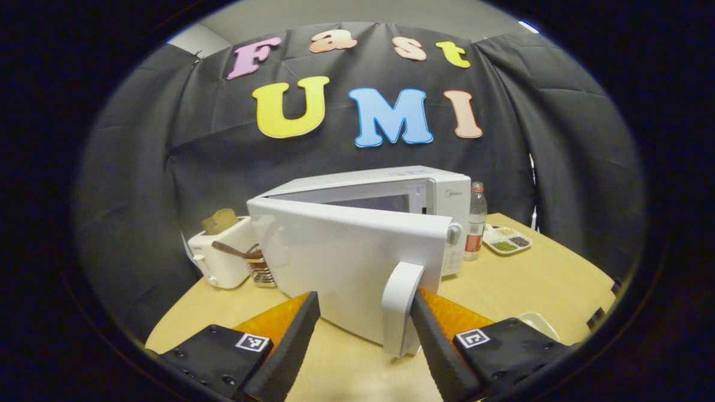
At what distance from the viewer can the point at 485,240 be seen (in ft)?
1.714

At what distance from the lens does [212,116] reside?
64.0cm

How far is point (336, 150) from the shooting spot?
794mm

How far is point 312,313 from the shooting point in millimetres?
116

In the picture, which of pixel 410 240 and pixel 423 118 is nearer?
pixel 410 240

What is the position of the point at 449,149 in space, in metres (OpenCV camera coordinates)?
(0.455, -0.298, 0.846)

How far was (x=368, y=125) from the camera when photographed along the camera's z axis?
794mm

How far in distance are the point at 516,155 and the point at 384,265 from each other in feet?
4.047

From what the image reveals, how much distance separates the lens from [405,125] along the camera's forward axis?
0.811m

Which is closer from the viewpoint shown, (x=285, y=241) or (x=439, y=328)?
(x=439, y=328)

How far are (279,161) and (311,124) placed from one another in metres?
0.228

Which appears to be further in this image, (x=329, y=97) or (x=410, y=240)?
(x=329, y=97)

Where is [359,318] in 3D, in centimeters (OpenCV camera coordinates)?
(0.3, 18.2, 21.5)

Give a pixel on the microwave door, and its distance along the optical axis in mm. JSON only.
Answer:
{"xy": [347, 258], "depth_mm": 183}

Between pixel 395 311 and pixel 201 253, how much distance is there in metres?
0.521

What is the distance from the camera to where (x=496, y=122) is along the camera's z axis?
0.822 metres

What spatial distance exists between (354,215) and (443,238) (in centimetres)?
8.1

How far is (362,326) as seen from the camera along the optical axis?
0.222 m

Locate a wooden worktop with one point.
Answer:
(533, 282)
